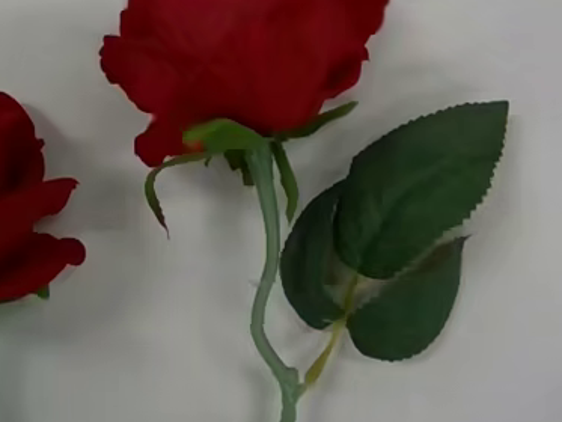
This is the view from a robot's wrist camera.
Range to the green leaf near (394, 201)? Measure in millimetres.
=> 188
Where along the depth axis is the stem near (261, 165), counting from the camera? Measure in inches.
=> 7.2
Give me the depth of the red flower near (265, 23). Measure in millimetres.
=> 152
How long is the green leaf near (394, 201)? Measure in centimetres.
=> 7.1
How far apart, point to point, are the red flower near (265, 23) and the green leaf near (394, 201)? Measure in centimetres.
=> 7.0
